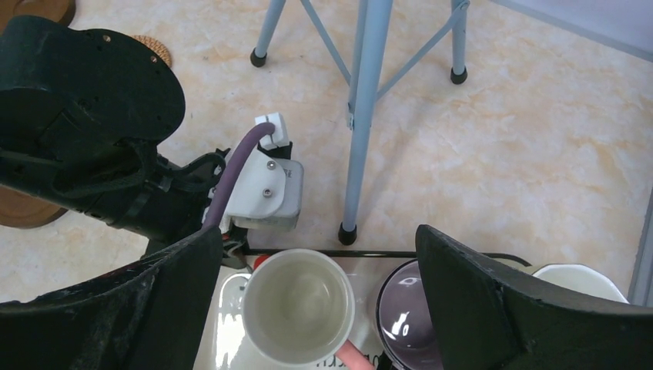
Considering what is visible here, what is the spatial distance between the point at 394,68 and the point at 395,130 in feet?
0.29

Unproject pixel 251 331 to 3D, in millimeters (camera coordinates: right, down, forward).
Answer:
(-53, 101, 234)

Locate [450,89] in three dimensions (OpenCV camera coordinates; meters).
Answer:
(0.155, -0.122, 0.417)

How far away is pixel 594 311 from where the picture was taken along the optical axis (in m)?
0.06

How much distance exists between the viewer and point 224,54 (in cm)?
43.2

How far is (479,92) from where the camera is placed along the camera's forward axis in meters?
0.42

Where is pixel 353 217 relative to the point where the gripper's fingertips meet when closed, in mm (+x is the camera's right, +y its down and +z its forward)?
(30, 9, 175)

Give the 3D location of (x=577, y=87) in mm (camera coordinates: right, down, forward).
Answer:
(320, -127, 419)

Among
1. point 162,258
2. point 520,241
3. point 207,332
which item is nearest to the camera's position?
point 162,258

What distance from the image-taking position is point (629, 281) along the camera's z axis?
1.140 feet

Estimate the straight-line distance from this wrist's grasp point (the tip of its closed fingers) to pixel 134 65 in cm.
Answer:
11.8

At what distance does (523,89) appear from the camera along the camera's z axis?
0.42m

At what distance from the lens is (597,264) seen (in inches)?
13.88

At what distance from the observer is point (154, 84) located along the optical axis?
0.16 metres

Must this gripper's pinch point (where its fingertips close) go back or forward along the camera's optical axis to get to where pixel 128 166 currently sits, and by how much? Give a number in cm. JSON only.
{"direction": "forward", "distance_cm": 3.2}

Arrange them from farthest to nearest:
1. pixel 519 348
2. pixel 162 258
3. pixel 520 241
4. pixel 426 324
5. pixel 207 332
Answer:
1. pixel 520 241
2. pixel 207 332
3. pixel 426 324
4. pixel 162 258
5. pixel 519 348

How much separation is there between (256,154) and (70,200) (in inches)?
4.45

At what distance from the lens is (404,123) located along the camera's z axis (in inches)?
15.84

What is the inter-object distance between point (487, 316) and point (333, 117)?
34.1cm

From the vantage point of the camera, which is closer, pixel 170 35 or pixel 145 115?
pixel 145 115

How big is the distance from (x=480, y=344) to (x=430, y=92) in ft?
1.23

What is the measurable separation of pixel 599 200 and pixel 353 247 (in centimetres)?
28.6

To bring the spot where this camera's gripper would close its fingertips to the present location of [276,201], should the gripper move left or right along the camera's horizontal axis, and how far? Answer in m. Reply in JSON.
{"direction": "left", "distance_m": 0.026}

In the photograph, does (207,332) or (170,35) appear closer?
(207,332)

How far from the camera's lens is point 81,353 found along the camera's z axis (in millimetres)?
61

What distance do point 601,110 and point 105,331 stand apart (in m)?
0.53

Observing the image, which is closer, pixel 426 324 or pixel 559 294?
pixel 559 294
